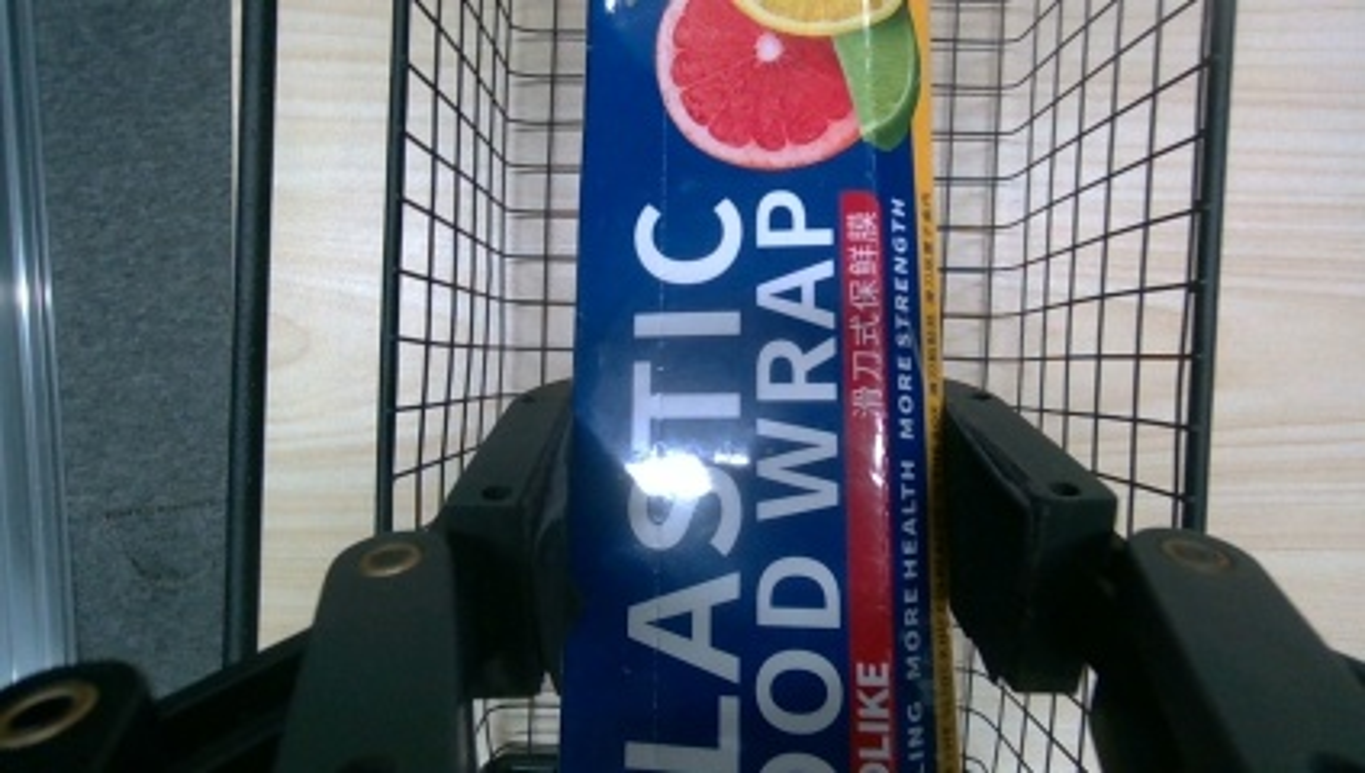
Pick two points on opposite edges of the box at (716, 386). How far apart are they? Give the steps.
Physical size ≈ 4.6 cm
Edge pixels: (573, 388), (940, 384)
Size in the image = √((940 - 573)² + (388 - 384)²) = 367 px
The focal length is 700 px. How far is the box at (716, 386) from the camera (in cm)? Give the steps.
Distance = focal length × physical size / size in the image = 700 × 4.6 / 367 = 8.8 cm
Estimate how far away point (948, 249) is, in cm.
19.9
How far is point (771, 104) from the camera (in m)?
0.09
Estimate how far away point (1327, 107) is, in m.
0.20
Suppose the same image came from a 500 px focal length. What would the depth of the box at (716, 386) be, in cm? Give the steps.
Distance = focal length × physical size / size in the image = 500 × 4.6 / 367 = 6.3 cm
